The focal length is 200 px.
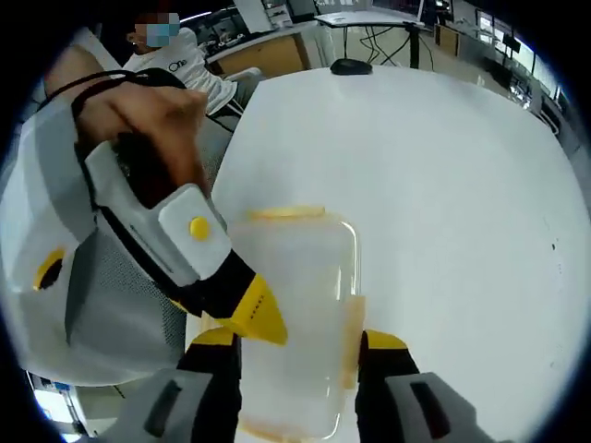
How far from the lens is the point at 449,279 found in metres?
0.154

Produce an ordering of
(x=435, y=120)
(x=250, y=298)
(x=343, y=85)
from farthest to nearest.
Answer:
(x=343, y=85)
(x=435, y=120)
(x=250, y=298)

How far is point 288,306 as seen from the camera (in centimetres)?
19.2

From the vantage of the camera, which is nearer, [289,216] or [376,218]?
[376,218]

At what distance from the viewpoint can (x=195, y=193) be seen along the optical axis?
62 millimetres

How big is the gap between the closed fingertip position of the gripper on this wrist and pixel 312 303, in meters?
0.062

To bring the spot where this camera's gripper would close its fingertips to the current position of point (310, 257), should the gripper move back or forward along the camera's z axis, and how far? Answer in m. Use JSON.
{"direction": "forward", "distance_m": 0.078}

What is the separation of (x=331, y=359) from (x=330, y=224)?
14.3 centimetres

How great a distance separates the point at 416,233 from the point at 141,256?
0.249m

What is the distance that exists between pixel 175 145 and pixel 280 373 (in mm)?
213

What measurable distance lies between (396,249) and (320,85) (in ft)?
1.221

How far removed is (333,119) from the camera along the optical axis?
274 millimetres

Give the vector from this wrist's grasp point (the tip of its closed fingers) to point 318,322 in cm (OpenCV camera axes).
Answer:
(1.0, 3.3, 5.1)

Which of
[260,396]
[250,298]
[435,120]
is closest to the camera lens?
[250,298]

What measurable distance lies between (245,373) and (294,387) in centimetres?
5.8

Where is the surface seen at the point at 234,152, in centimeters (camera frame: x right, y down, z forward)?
(-10.9, -14.2, 30.7)

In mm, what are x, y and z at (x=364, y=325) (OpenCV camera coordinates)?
(66, 89, 166)

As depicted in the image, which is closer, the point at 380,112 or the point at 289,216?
the point at 289,216

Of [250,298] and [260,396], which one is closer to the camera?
[250,298]

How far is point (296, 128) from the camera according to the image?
28.6 cm

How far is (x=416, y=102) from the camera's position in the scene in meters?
0.248

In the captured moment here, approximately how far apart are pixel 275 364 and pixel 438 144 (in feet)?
1.176

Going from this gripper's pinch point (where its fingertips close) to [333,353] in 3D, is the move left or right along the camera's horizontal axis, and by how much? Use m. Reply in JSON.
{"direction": "right", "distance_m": 0.025}

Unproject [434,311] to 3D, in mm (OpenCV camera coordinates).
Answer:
(139, 78, 148)

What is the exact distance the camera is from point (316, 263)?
0.660 ft

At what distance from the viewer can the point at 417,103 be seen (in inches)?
9.68

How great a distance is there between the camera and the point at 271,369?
0.170 metres
